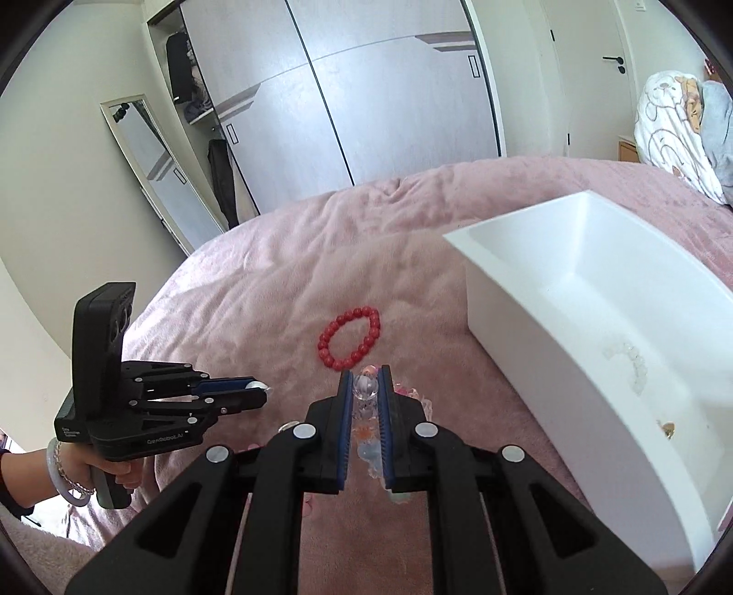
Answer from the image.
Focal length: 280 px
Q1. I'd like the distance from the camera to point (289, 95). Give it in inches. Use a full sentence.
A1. From the lens, point (289, 95) is about 47.8 in away.

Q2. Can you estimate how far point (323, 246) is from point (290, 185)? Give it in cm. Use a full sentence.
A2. The vector from point (290, 185) to point (323, 246) has a length of 141.5 cm.

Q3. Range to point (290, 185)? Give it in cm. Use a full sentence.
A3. The distance between the lens and point (290, 185) is 159.4 cm.

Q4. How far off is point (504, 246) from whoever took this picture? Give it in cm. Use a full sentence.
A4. Relative to the camera, point (504, 246) sits at a depth of 20.3 cm.

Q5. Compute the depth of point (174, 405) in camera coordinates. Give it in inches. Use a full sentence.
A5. Relative to the camera, point (174, 405) sits at a depth of 6.1 in.

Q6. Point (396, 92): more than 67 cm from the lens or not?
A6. Yes.

